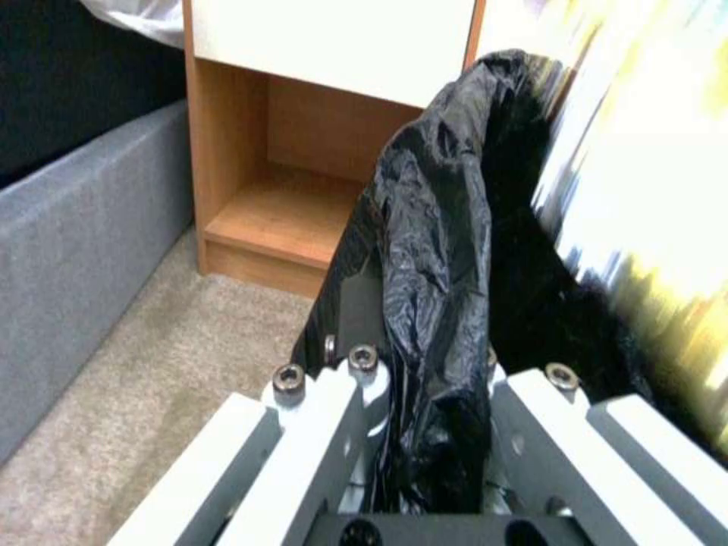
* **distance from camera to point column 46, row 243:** 399 mm
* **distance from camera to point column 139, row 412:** 443 mm
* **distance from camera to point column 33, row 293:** 389 mm
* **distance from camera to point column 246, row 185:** 751 mm
